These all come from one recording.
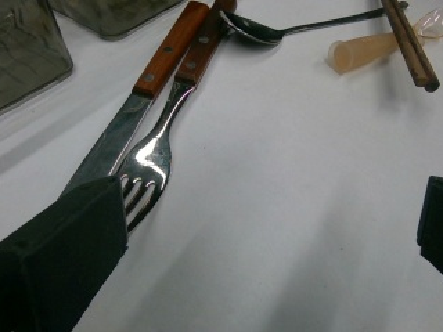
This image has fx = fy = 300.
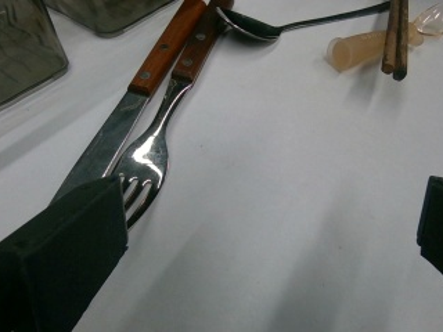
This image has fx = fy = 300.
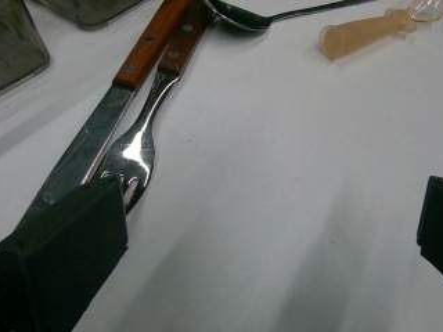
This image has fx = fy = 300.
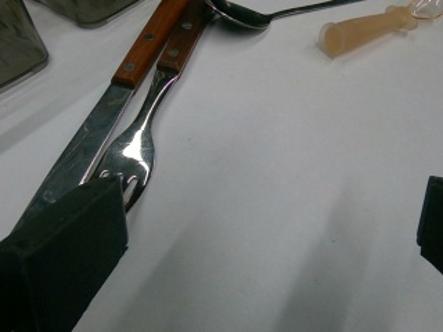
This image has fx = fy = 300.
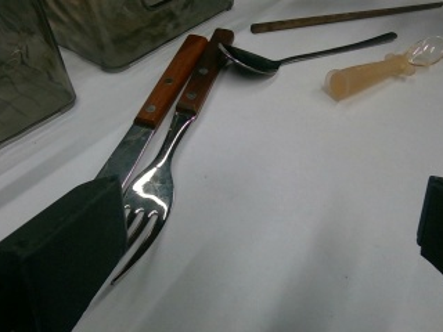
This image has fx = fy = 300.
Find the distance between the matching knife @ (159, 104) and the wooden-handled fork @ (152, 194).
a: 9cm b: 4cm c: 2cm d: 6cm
d
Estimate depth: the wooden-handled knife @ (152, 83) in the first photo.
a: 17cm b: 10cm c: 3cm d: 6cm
a
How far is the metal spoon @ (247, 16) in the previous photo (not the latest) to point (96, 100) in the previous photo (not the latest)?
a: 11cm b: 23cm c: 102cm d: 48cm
a
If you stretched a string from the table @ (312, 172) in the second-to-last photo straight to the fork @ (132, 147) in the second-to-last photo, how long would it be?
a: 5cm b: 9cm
b
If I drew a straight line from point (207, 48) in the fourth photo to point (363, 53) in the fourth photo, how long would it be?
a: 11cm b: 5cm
a
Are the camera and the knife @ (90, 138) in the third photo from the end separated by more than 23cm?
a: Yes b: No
b
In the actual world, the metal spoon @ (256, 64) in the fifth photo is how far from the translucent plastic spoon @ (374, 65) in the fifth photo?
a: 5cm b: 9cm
b
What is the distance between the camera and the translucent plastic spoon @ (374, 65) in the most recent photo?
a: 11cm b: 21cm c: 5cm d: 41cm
b
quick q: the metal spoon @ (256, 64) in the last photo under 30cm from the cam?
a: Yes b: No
a
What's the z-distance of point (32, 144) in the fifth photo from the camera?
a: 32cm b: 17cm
b
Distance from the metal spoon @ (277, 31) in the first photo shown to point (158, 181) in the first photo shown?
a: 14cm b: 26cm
a
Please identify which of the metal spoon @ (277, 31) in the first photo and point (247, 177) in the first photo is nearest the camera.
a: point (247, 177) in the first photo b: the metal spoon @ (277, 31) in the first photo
a
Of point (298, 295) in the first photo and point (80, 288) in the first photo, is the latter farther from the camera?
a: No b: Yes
a
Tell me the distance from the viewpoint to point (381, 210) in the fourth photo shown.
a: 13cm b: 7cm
a
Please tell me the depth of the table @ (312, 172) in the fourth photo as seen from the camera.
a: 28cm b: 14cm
b
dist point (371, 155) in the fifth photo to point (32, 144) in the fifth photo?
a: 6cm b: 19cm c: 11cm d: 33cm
b
